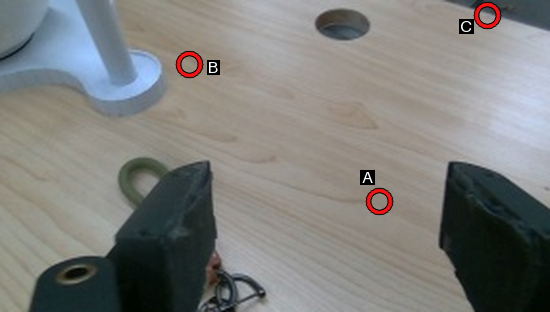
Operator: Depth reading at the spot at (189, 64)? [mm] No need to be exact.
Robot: 351
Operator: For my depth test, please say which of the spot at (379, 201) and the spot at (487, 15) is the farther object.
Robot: spot at (487, 15)
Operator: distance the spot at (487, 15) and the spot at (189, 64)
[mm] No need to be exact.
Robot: 272
